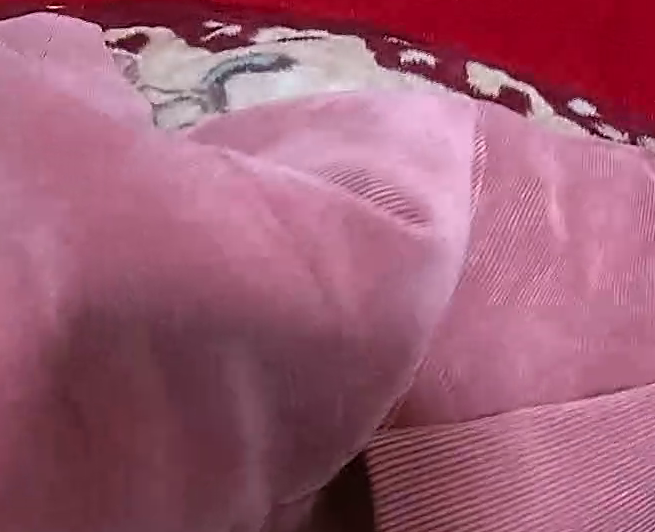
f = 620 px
> For this image, determine the depth of the pink corduroy jacket at (605, 466). In inches, please. Answer in JSON.
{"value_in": 5.2}
> Is it the case that the surface at (649, 64) lies farther from the camera than the surface at (98, 280)? Answer in JSON.
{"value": true}
> Of the surface at (230, 359) and the surface at (379, 166), is the latter farther from the camera? Answer in JSON.
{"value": true}
